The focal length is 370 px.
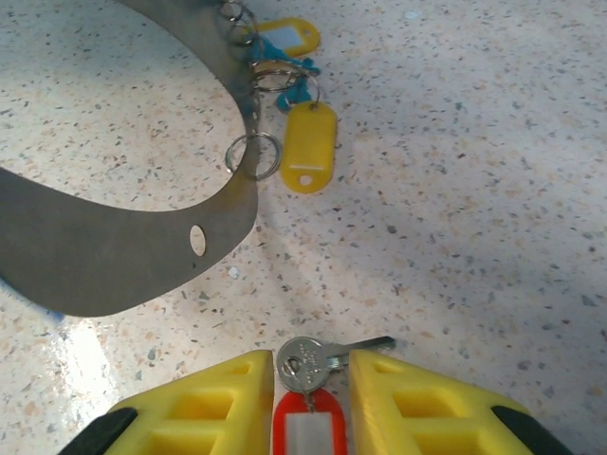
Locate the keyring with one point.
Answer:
[115,257]

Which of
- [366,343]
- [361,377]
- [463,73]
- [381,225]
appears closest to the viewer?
[361,377]

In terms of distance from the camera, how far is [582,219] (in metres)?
0.142

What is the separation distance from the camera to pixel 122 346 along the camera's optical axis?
127mm

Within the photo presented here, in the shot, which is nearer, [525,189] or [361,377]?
[361,377]

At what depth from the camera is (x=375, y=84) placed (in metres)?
0.181

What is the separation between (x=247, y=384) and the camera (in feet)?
0.239

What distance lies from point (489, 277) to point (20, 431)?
164 mm

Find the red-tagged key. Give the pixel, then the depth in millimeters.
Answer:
(303, 364), 119 millimeters

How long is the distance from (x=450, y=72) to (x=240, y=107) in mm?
105

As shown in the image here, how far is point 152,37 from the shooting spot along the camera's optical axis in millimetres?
207

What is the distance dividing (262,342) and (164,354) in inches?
1.31

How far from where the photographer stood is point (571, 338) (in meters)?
0.122

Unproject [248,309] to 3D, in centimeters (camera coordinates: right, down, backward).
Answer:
(-2.0, 2.8, -13.1)

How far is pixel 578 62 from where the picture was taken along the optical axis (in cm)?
18.2

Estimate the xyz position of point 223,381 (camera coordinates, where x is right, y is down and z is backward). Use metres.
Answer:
(-0.016, 0.030, -0.074)

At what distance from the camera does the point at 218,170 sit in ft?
0.528

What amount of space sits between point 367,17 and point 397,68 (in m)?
0.045

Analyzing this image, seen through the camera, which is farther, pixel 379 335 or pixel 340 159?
pixel 340 159
